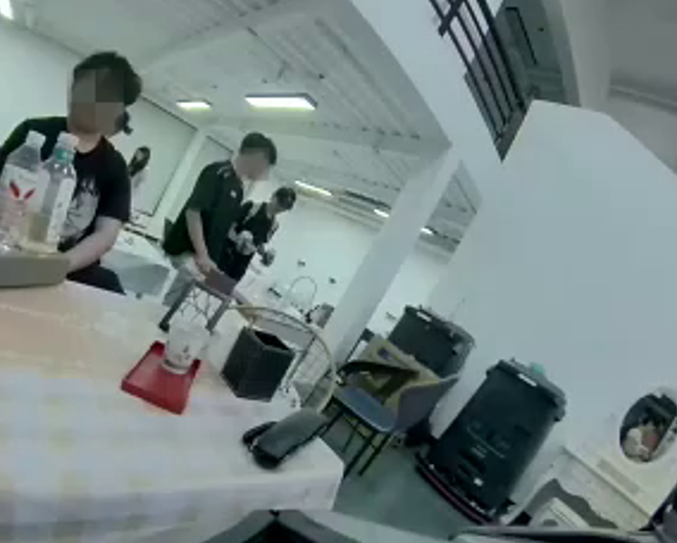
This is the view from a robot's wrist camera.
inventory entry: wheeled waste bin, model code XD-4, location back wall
- In this picture, how far from the camera is point <256, 172> in m?
- It's about 2.16 m away.
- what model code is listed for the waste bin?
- the listed model code is XD-4.
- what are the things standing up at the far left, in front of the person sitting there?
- they're clear drink bottles.
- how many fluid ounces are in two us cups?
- two us cups is 16 fluid ounces.
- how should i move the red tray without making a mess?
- keep it level and lift it slowly so the cup on it doesn't tip over.
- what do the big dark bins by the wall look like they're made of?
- hard plastic
